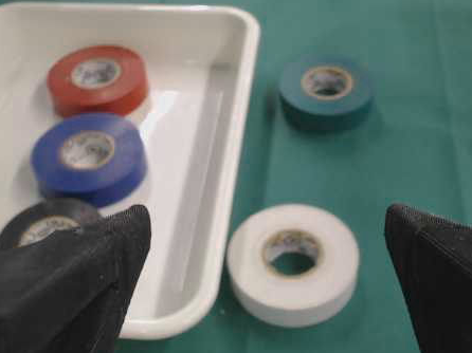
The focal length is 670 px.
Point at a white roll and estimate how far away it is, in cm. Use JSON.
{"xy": [305, 298], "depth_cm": 36.9}
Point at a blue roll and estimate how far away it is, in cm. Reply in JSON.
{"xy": [89, 160], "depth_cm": 46.1}
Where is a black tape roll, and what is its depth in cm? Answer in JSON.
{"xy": [35, 223], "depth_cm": 41.1}
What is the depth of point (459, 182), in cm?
44.9
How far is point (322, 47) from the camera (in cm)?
55.5
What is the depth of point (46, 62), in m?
0.551
